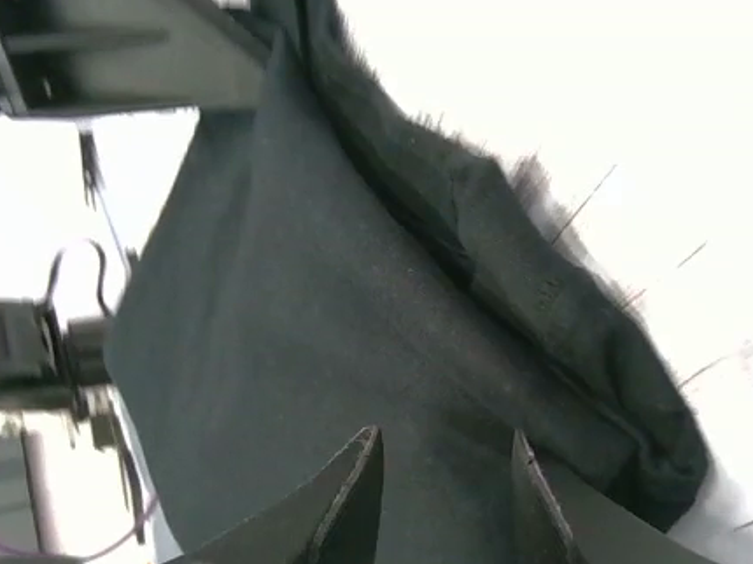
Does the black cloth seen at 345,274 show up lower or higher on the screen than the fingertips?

higher

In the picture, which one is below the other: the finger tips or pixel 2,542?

pixel 2,542

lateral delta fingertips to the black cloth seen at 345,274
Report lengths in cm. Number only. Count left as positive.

2.8

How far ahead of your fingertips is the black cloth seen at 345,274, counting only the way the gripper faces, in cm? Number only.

5.2

